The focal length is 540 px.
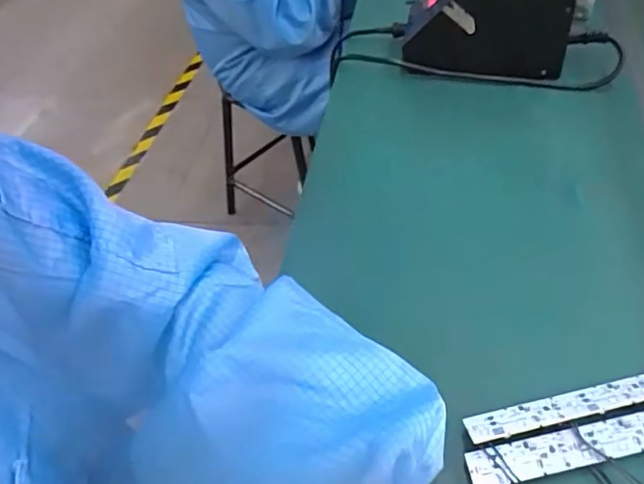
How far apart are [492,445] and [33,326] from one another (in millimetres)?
274

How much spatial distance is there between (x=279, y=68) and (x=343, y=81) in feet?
1.260

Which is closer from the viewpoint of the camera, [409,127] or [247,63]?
[409,127]

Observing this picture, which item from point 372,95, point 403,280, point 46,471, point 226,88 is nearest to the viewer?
point 46,471

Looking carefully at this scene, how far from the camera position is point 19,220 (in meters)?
0.319

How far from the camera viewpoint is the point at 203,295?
1.228 ft

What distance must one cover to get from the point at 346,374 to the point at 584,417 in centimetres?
15.5

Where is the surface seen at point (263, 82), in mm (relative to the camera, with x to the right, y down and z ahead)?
(-104, -309, 1080)

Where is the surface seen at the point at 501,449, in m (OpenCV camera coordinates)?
(0.113, 0.131, 0.324)

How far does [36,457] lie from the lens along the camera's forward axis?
1.135 feet

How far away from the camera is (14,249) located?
1.031 feet

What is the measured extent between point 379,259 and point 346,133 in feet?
0.696

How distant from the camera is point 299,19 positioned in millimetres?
946

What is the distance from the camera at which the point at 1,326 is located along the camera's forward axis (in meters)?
0.314

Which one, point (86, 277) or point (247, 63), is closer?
point (86, 277)

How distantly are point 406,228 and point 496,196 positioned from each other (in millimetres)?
146

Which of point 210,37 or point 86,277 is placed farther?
point 210,37

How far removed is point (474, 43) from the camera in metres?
0.609

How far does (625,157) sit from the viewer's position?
2.010 feet

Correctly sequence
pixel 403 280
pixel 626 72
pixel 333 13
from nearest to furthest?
pixel 626 72 → pixel 403 280 → pixel 333 13

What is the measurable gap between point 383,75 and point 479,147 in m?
0.153

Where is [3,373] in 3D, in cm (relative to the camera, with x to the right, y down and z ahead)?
(-16.6, 7.0, 32.2)

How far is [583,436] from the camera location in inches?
12.54
